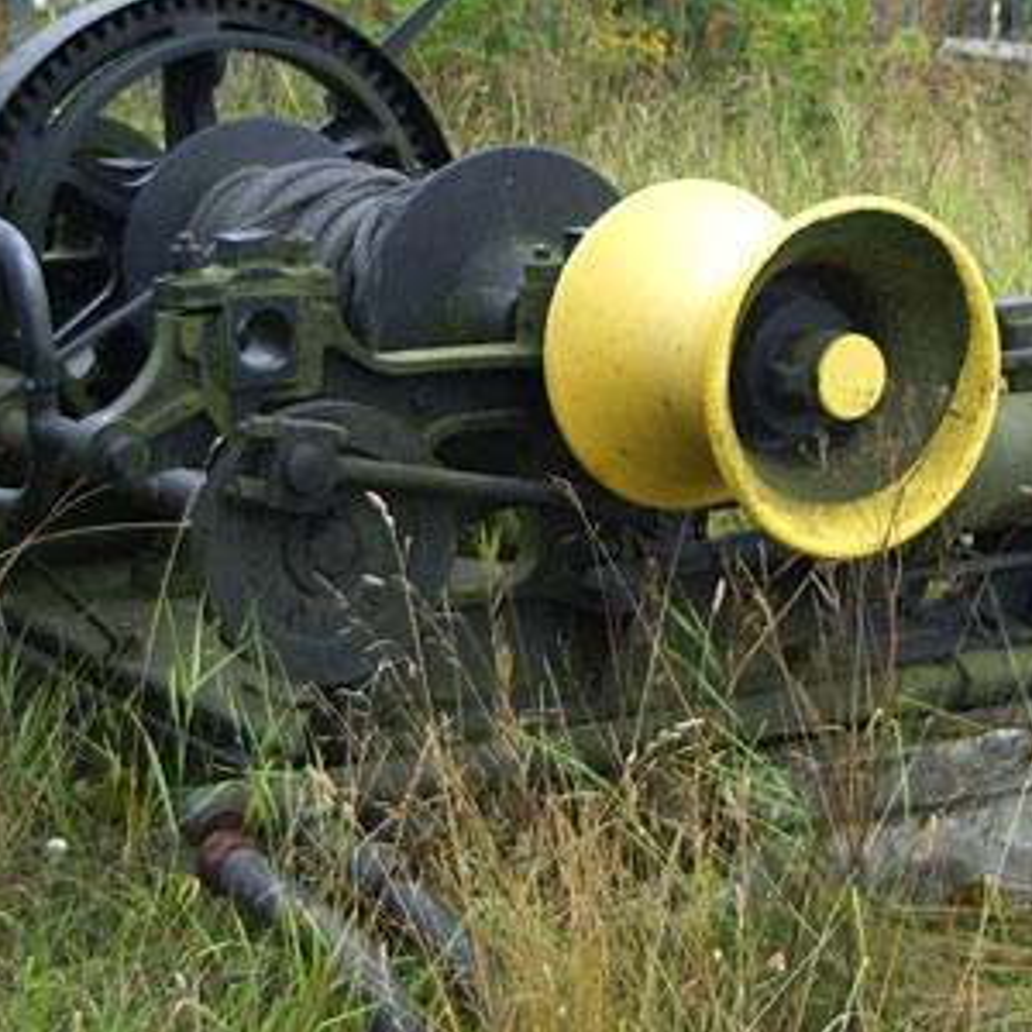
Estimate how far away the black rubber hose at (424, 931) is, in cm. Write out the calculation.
Edge pixels: (349, 845), (482, 987)
True span ≈ 23.7 cm
Apparent span = sqrt((482 - 349)^2 + (987 - 845)^2) = 195 px
Focal length ≈ 2630 px
Distance = focal length * true span / apparent span = 2630 * 23.7 / 195 = 319.6 cm
